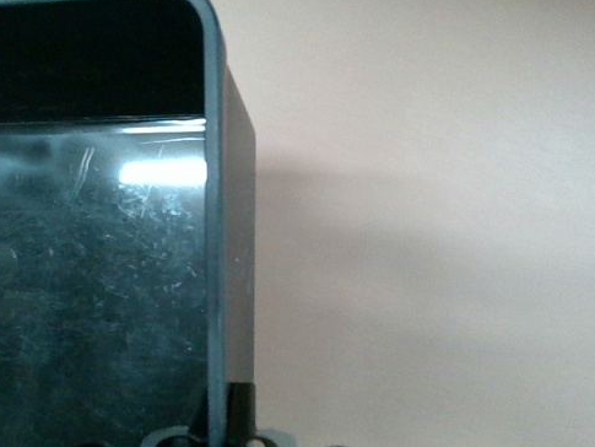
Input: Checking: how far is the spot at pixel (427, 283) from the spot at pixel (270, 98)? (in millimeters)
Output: Approximately 179 mm.
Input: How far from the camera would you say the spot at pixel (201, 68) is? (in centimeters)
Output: About 16.4 cm from the camera.
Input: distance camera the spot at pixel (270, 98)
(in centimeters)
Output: It's roughly 33.9 cm from the lens.
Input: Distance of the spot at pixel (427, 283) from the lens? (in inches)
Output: Close to 14.3 in.
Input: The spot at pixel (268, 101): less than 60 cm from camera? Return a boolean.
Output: true
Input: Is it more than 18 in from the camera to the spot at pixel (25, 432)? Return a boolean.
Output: false
